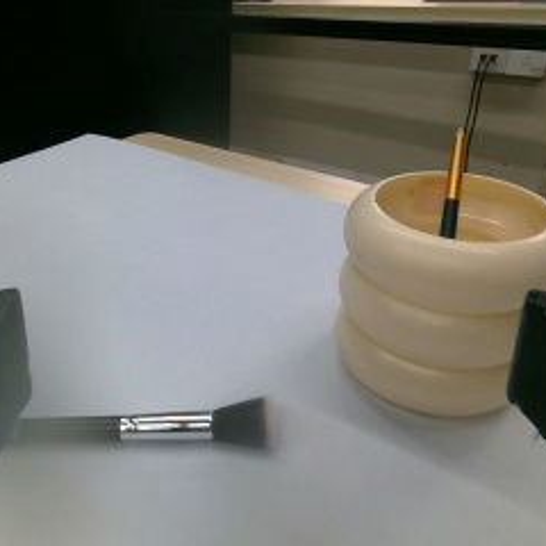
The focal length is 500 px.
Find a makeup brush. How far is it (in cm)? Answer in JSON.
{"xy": [230, 424], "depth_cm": 24.0}
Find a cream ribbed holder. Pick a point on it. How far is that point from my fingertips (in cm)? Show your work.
Where the fingertips would meet: at (261, 300), depth ≈ 11.2 cm
Cream ribbed holder: at (435, 290), depth ≈ 20.9 cm
Ahead = object depth − fingertip depth = 20.9 − 11.2 = 9.7 cm
Right of the fingertips ≈ 8.2 cm
Down from the fingertips ≈ 0.1 cm
Total distance = √(ahead² + right² + down²) = √(9.7² + 8.2² + 0.1²) = 12.7 cm
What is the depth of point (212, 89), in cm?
141.0
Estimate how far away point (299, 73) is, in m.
1.61
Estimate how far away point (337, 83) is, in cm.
154.5
